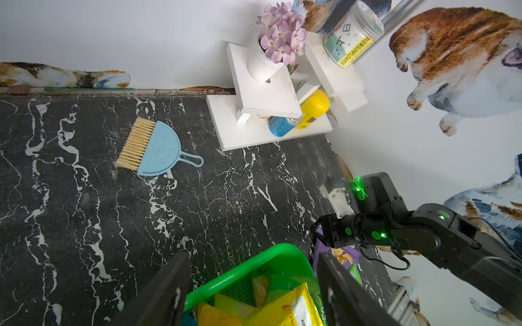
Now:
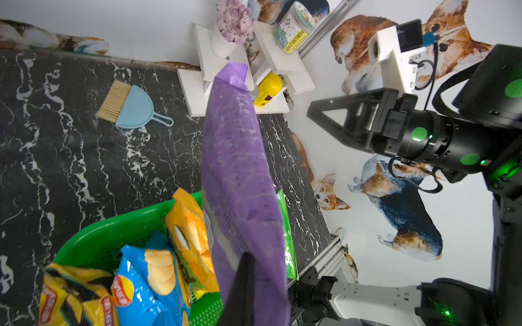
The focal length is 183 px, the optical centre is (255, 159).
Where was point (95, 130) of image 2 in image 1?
[113, 183]
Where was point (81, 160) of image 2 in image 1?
[97, 225]
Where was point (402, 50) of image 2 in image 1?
out of view
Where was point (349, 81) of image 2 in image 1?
[419, 93]
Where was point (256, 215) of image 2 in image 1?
out of view
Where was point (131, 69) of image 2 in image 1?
[155, 101]
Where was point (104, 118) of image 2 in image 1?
[124, 167]
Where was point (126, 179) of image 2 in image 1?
[149, 244]
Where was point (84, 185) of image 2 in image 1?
[99, 259]
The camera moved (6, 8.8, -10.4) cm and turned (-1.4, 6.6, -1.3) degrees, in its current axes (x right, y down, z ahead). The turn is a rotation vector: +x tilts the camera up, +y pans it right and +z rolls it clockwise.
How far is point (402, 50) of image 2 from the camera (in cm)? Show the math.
Same point in image 1: out of view, so can't triangulate
Depth: about 22.9 cm
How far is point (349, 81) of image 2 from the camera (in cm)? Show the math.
Same point in image 1: (419, 93)
Lens distortion: small
Corrected for the turn = (419, 93) rotated by (1.4, -6.6, 1.3) degrees = (387, 97)
Disparity in x = 387 - 349 = 38 px
Pixels from centre = 387 - 255 = 132 px
Depth = (focal length * move right - pixels from centre * move ahead) / disparity = (183 * 6 - 132 * (-10.4)) / 38 = (1098 - (-1372.8)) / 38 = 2470.8 / 38 = 65.0 cm
